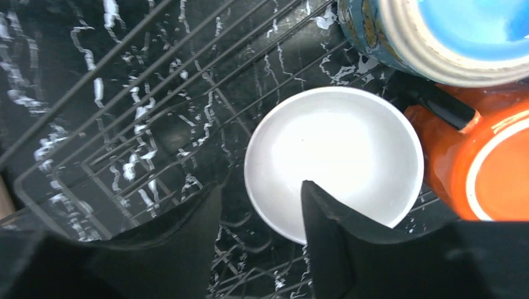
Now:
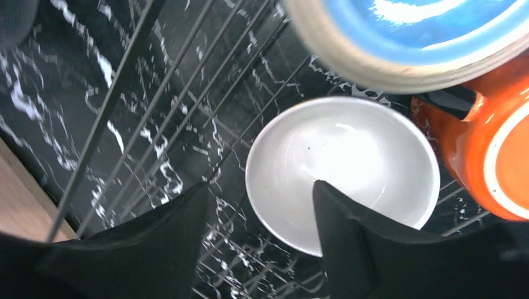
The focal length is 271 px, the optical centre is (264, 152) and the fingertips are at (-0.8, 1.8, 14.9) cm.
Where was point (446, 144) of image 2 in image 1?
[436, 153]
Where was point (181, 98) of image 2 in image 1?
[185, 66]
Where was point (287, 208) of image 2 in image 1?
[276, 194]
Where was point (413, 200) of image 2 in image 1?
[393, 202]
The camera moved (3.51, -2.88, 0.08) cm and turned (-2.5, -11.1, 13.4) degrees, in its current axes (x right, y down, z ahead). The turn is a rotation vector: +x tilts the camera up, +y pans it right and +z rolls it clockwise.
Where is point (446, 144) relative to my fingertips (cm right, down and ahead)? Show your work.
In image 1: (436, 153)
Lens distortion: small
Without the rotation = (436, 153) rotated by (2.5, 11.1, -13.4) degrees = (515, 87)
Shift in x = 515 - 446 = 69 px
Pixels from centre = 515 - 264 = 251 px
Depth = (focal length * move right - pixels from centre * move ahead) / shift = (271 * 3.51 - 251 * 0.08) / 69 = (951.21 - 20.08) / 69 = 931.13 / 69 = 13.5 cm
Right of the camera = (x - centre x) * depth / focal length = (446 - 264) * 13.5 / 271 = 9.1 cm
Down from the camera = (y - centre y) * depth / focal length = (144 - 152) * 13.5 / 271 = -0.4 cm
From the fingertips = (right, down, depth) - fingertips = (9.1, -0.4, 13.5) - (-0.8, 1.8, 14.9) = (9.9, -2.2, -1.4) cm
Is that point where the fingertips would close? no
